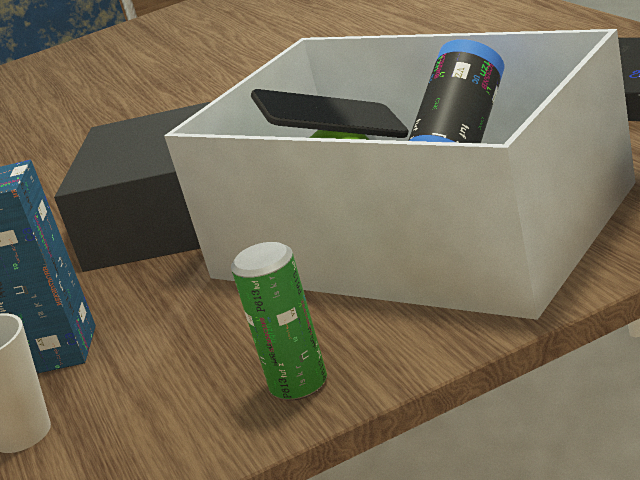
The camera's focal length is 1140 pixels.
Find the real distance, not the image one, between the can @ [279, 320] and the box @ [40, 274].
27.1 cm
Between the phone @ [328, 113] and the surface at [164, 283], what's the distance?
26.2 cm
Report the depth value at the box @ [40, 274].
108.1 cm
